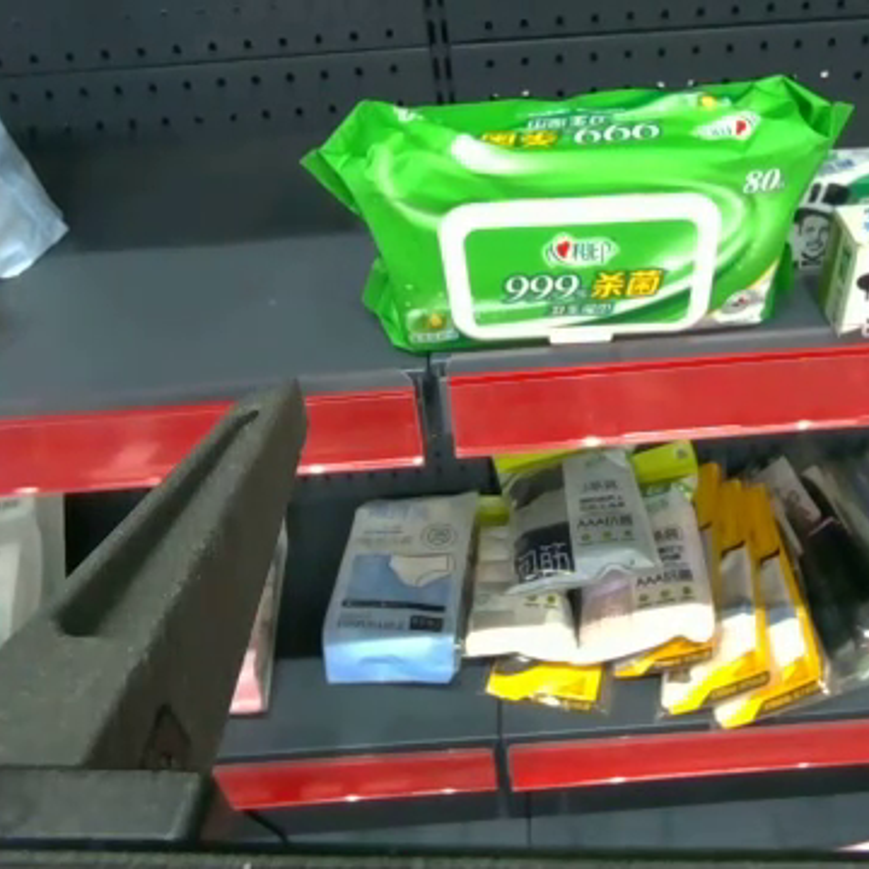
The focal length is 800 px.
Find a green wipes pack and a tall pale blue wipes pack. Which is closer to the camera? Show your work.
Green wipes pack: pixel (578, 218), depth ≈ 32.3 cm
Tall pale blue wipes pack: pixel (394, 607), depth ≈ 72.6 cm
Depths: 32.3 < 72.6
Closer: green wipes pack
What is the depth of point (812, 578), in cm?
70.9
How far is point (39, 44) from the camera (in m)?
0.568
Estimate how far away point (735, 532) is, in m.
0.743
